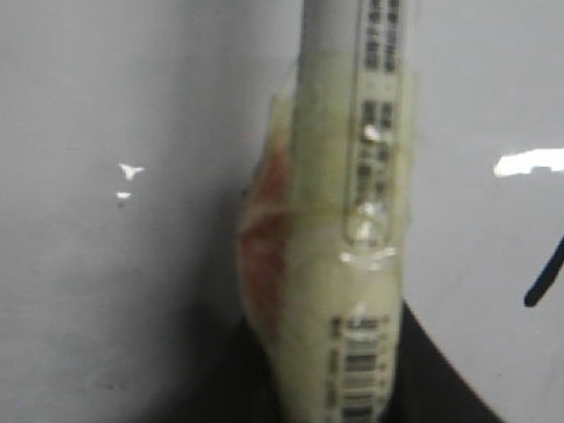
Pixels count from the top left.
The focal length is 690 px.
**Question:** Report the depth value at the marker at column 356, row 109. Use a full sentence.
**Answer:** The marker at column 356, row 109 sits 83 millimeters from the camera.

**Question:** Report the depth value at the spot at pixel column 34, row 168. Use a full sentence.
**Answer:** The spot at pixel column 34, row 168 sits 112 millimeters from the camera.

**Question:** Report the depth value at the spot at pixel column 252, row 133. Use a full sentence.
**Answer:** The spot at pixel column 252, row 133 sits 120 millimeters from the camera.

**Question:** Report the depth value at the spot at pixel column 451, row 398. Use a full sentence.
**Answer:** The spot at pixel column 451, row 398 sits 83 millimeters from the camera.

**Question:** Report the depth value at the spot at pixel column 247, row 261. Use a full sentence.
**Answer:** The spot at pixel column 247, row 261 sits 99 millimeters from the camera.

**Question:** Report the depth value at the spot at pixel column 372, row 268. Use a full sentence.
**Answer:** The spot at pixel column 372, row 268 sits 85 millimeters from the camera.

